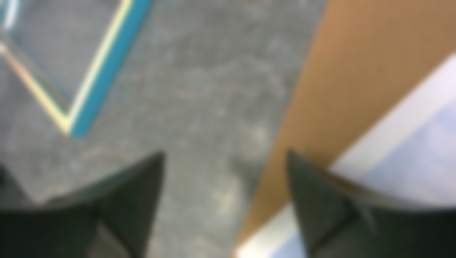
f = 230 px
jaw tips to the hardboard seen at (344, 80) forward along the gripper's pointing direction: 39 mm
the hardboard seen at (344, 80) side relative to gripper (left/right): right
